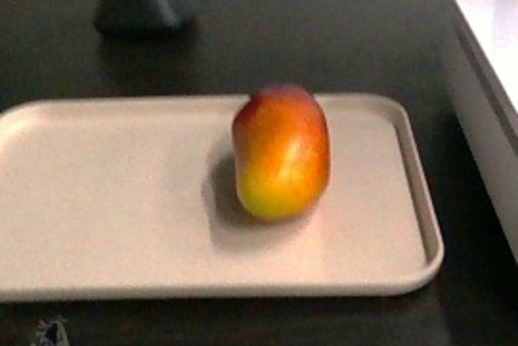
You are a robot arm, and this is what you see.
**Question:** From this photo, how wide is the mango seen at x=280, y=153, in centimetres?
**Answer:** 5.8 centimetres

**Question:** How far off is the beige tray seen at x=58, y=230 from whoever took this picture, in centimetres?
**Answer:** 46.6 centimetres

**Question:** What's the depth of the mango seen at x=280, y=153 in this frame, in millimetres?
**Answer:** 443 millimetres

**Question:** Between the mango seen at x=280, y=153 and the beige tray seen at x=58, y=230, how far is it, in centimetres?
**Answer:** 14.5 centimetres

